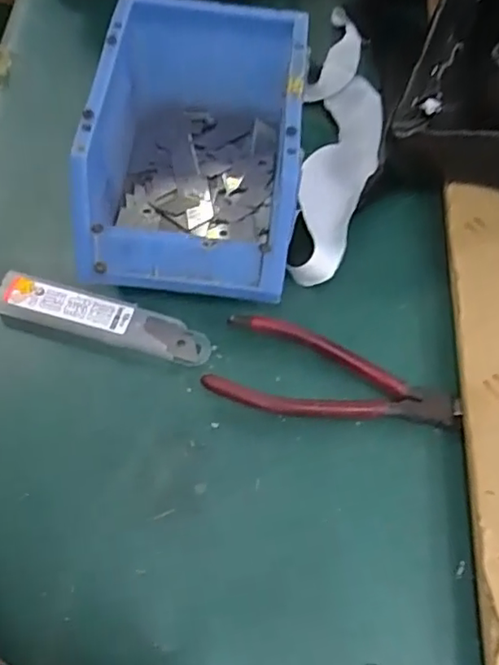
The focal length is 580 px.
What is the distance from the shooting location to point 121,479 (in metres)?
0.31

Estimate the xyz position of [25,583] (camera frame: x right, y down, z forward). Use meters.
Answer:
(-0.110, 0.123, 0.273)

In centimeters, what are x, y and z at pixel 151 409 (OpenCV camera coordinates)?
(-5.5, 4.4, 32.5)

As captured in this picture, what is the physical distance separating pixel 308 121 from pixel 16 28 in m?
0.24

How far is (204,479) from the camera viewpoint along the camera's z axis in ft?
1.01

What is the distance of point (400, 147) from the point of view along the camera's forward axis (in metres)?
0.37

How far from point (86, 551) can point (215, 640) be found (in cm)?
7.8

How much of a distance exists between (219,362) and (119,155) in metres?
0.15

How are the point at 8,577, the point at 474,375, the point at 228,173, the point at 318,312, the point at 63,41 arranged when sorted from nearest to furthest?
the point at 8,577 → the point at 474,375 → the point at 318,312 → the point at 228,173 → the point at 63,41

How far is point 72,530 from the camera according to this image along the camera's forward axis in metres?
0.29

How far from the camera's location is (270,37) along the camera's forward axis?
1.301 ft

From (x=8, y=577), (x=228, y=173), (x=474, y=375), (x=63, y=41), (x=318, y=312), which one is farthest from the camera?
(x=63, y=41)

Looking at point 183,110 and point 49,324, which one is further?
point 183,110

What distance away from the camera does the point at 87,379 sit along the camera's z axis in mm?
337

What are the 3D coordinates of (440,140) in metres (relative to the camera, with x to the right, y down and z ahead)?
(0.115, -0.114, 0.367)

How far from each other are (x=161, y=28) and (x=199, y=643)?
36.6 cm

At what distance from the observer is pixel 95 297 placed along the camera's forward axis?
346 mm

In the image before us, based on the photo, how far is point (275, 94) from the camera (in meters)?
0.42

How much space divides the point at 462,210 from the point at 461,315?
81 millimetres

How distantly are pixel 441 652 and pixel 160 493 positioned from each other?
15.8 centimetres

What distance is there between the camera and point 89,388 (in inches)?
13.16

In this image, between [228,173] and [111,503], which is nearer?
[111,503]

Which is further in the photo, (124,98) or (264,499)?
(124,98)
